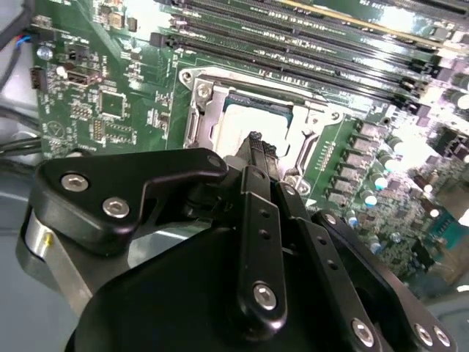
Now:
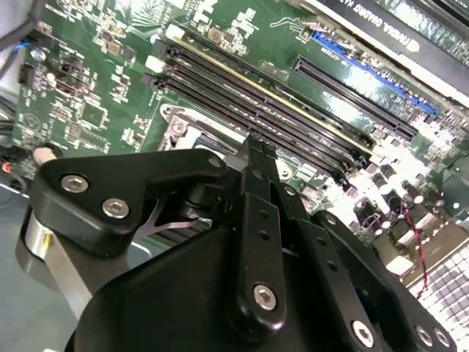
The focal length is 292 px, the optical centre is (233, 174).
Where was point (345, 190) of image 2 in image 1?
[415, 112]
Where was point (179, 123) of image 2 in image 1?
[203, 86]
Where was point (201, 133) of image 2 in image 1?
[230, 90]
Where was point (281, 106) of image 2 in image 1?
[314, 32]
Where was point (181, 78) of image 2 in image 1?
[194, 34]
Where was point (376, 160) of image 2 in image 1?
[448, 63]
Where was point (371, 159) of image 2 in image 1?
[440, 64]
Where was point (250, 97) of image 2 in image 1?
[275, 32]
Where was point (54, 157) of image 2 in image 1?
hidden
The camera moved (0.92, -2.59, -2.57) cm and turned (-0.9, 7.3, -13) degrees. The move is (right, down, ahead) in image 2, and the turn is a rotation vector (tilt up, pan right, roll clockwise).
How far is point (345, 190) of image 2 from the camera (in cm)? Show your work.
In image 1: (415, 112)
Lens distortion: small
Without the rotation = (415, 112) rotated by (0.9, -7.3, 13) degrees = (376, 147)
Disparity in y = 147 − 190 = -43 px
Pixels from centre = 147 − 174 = -27 px
Depth = (focal length × move down − pixels from centre × move ahead) ÷ disparity = (292 × (-2.59) − (-27) × (-2.57)) ÷ (-43) = (-756.28 − 69.39) ÷ (-43) = -825.67 ÷ (-43) = 19.2 cm
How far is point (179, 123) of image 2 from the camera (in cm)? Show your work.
In image 1: (203, 86)
Lens distortion: small
Without the rotation = (203, 86) rotated by (0.9, -7.3, 13) degrees = (187, 71)
Disparity in y = 71 − 123 = -52 px
Pixels from centre = 71 − 174 = -103 px
Depth = (focal length × move down − pixels from centre × move ahead) ÷ disparity = (292 × (-2.59) − (-103) × (-2.57)) ÷ (-52) = (-756.28 − 264.71) ÷ (-52) = -1020.99 ÷ (-52) = 19.6 cm
